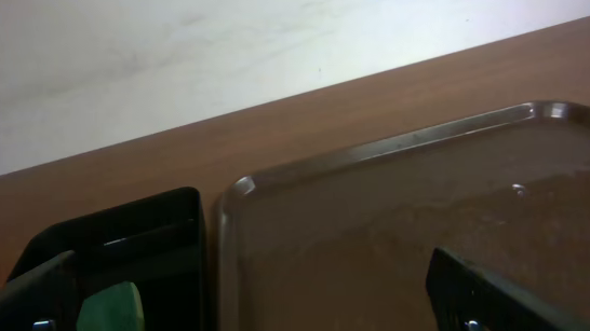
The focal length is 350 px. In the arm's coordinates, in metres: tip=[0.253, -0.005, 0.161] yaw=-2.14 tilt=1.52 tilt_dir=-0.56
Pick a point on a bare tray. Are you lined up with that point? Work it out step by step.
Bare tray: at (479, 185)
Going straight down, the gripper lands: below the image
Offset right in the image ≈ 0.176 m
Offset up in the image ≈ 0.203 m
Image right, in the arm's axes = (cos(yaw), sin(yaw)) = (cos(-2.14), sin(-2.14)) = (-0.539, -0.842)
Image up, in the arm's axes = (-sin(yaw), cos(yaw)) = (0.842, -0.539)
Move = offset right × image right + offset up × image up = 0.176 × (-0.539, -0.842) + 0.203 × (0.842, -0.539) = (0.076, -0.258) m
Target = tip + move = (0.253, -0.005) + (0.076, -0.258) = (0.329, -0.263) m
Length of the move = √(0.076² + (-0.258)²) = 0.269 m
Lined up (within 0.02 m)? 0.269 ≥ 0.02, so no
